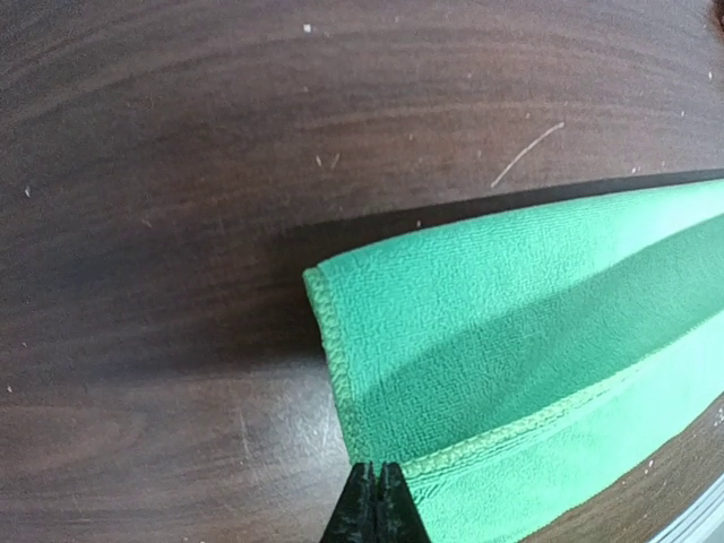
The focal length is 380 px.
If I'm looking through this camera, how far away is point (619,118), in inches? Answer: Roughly 6.5 in.
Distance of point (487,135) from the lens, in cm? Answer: Roughly 14.8 cm.
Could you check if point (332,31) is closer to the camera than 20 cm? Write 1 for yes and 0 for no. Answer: 1
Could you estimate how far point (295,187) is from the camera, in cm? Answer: Roughly 13.3 cm.
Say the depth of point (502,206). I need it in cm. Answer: Roughly 15.4 cm.
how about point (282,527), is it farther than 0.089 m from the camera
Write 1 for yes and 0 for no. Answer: 1
